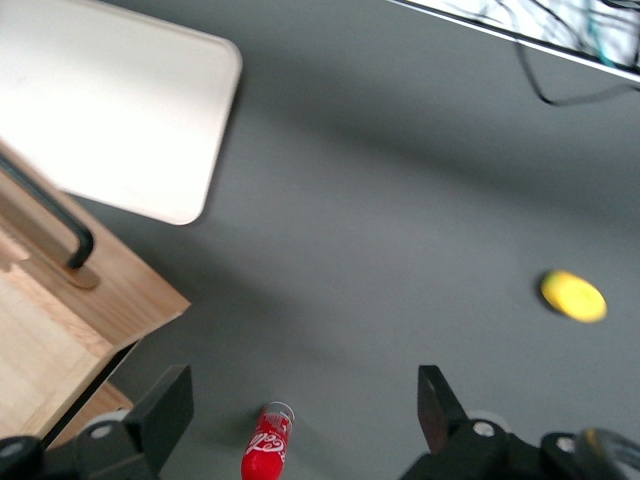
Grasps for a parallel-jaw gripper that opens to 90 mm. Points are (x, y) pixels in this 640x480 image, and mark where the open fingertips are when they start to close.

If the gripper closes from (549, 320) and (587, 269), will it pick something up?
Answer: Yes

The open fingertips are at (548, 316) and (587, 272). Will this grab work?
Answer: Yes

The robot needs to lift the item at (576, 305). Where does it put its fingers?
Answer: [[553, 315], [582, 273]]

